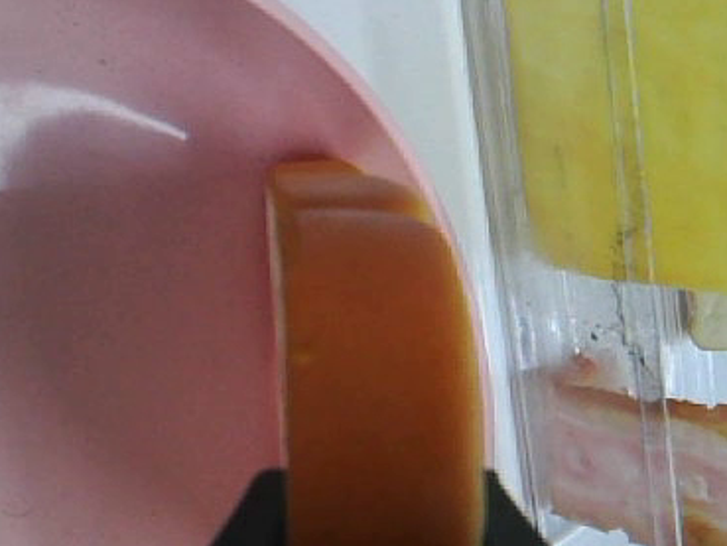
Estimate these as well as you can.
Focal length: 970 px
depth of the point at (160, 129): 0.192 m
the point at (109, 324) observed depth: 0.188 m
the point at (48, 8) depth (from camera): 0.168 m
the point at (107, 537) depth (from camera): 0.190 m
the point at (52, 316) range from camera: 0.180 m
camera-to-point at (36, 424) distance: 0.179 m
